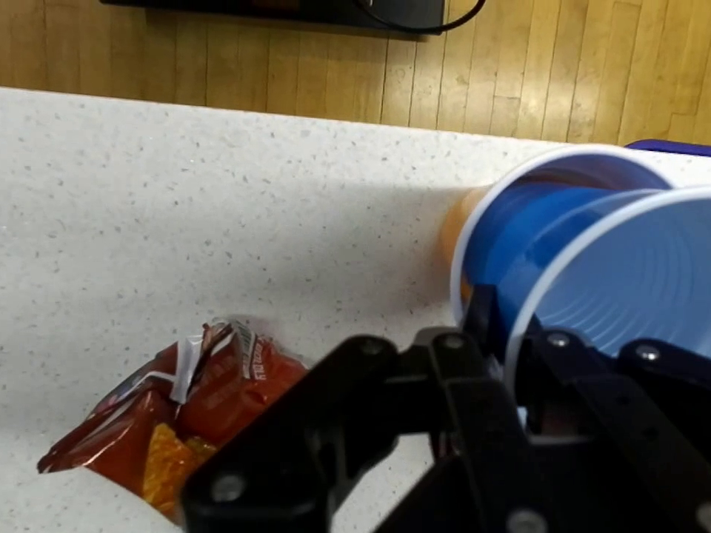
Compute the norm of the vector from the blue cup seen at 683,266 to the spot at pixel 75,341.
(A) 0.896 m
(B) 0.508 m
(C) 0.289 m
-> (C)
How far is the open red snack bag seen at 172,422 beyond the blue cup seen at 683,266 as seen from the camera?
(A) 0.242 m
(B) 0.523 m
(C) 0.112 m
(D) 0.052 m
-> (D)
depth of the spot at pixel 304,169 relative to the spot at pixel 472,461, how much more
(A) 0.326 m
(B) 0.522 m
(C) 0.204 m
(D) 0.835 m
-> (C)
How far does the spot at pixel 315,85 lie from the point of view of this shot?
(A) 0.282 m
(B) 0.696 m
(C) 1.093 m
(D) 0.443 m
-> (C)
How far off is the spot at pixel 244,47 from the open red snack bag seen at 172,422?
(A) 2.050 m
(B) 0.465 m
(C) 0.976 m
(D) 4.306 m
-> (C)
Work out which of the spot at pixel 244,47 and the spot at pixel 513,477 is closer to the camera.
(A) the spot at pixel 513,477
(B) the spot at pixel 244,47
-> (A)
